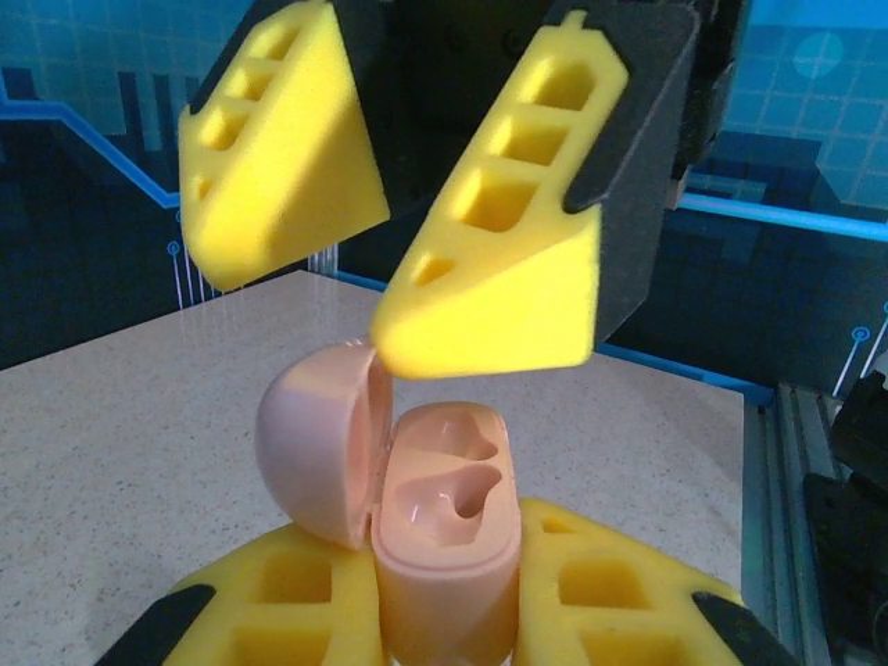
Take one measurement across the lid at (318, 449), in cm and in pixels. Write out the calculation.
Actual size: about 2.5 cm
Opposite edges: (306, 529), (336, 344)
Size in the image = sqrt((336 - 306)^2 + (529 - 344)^2) = 187 px
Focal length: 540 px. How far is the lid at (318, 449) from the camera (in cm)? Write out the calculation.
Depth = focal length * actual size / size in the image = 540 * 2.5 / 187 = 7.2 cm
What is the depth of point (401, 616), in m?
0.07
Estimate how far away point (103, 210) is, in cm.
61.7
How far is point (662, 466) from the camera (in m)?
0.51
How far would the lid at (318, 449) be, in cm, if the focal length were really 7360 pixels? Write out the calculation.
Depth = focal length * actual size / size in the image = 7360 * 2.5 / 187 = 98.4 cm
